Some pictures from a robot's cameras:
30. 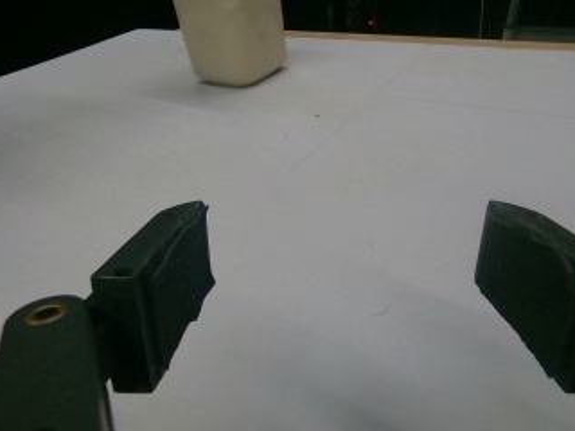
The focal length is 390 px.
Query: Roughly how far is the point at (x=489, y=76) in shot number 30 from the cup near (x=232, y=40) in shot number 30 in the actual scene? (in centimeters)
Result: 23.1 cm.
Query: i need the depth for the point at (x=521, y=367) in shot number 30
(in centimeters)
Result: 13.5 cm.
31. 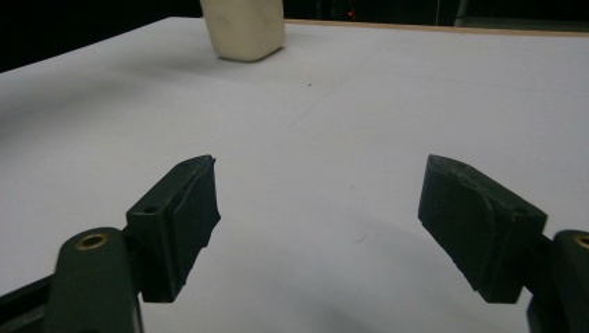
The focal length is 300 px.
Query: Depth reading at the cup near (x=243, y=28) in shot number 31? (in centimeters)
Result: 35.0 cm.
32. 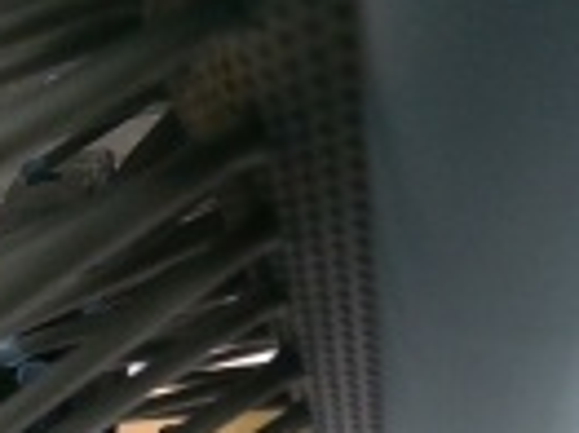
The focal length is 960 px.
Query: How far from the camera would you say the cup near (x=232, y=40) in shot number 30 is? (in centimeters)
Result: 35.5 cm.
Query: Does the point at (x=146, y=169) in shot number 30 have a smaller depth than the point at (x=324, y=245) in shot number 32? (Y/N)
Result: N.
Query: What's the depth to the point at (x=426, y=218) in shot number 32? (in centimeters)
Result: 5.6 cm.
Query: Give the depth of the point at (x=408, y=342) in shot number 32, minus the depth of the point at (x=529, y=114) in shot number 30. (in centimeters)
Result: -20.7 cm.
